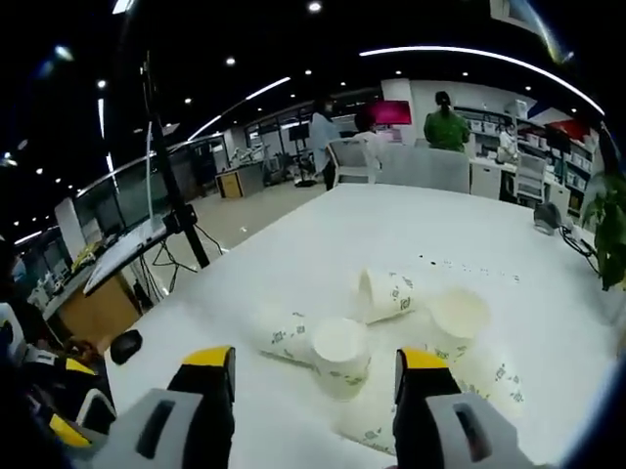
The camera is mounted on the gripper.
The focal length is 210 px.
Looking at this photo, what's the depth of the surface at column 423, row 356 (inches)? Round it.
About 3in.

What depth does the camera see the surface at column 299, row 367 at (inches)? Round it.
About 9in.

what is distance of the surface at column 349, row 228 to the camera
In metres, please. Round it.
About 0.56m.

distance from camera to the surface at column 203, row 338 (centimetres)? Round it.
About 29cm.

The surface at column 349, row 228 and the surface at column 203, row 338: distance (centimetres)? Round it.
About 45cm.

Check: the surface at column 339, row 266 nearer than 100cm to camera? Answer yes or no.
Yes.

